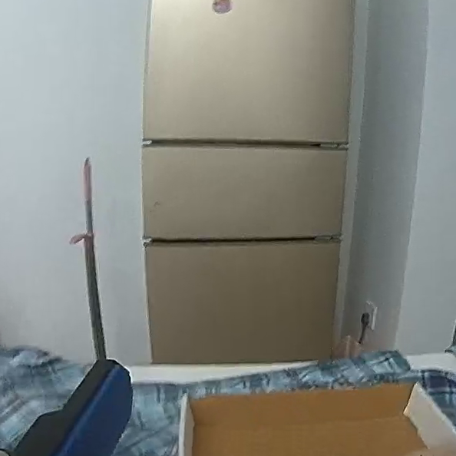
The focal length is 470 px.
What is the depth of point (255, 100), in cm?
112.6
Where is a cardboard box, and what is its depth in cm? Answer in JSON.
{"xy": [358, 433], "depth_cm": 44.3}
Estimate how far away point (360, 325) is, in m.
1.772
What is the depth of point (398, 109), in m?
1.466
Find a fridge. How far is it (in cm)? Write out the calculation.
Pixel: (247, 86)
Endpoints: (144, 102), (348, 113)
Size in the image = sqrt((348 - 144)^2 + (113 - 102)^2) = 204 px
Actual size: about 51.5 cm
Depth = focal length * actual size / size in the image = 470 * 51.5 / 204 = 118.7 cm
